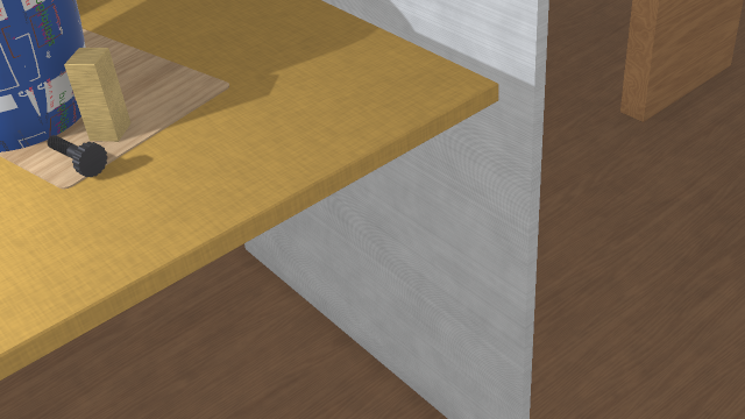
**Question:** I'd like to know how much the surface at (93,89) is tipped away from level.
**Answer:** 90°

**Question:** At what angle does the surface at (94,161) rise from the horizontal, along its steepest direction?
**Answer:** 90°

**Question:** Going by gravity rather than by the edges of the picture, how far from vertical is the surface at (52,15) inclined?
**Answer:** 2°

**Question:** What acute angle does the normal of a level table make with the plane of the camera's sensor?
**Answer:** 38°

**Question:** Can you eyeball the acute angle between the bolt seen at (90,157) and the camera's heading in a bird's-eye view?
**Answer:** 49°

